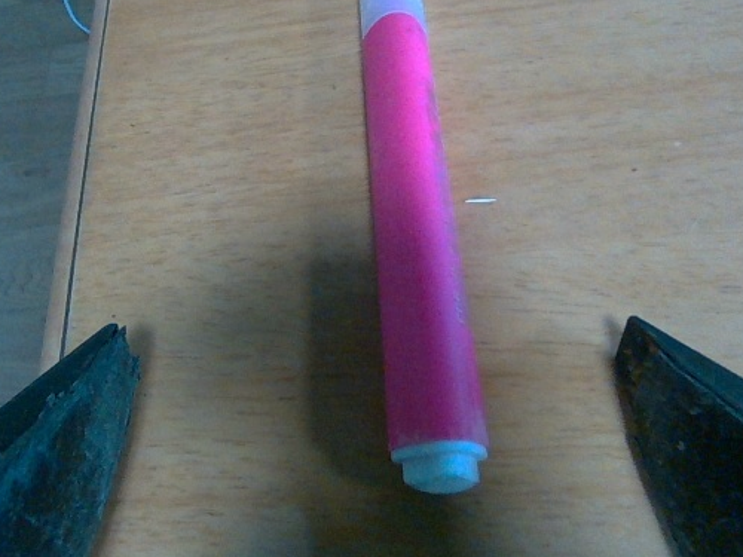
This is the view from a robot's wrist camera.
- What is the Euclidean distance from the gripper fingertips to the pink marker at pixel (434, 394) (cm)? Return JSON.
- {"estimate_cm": 1.6}
